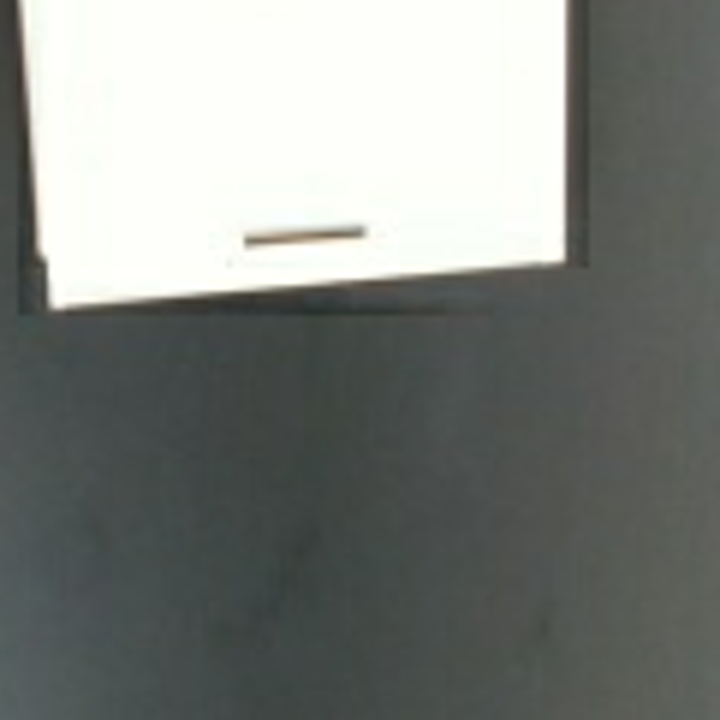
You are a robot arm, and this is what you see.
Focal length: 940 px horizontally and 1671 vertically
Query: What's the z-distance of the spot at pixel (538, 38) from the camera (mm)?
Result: approximately 164 millimetres
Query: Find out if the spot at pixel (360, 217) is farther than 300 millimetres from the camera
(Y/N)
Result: N
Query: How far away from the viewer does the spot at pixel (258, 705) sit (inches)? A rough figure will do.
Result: approximately 7 inches
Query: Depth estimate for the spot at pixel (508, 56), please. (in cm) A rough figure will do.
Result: approximately 16 centimetres
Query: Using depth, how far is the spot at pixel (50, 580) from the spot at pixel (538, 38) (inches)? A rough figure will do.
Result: approximately 4 inches
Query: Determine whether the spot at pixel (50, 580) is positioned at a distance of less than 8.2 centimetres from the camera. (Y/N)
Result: N
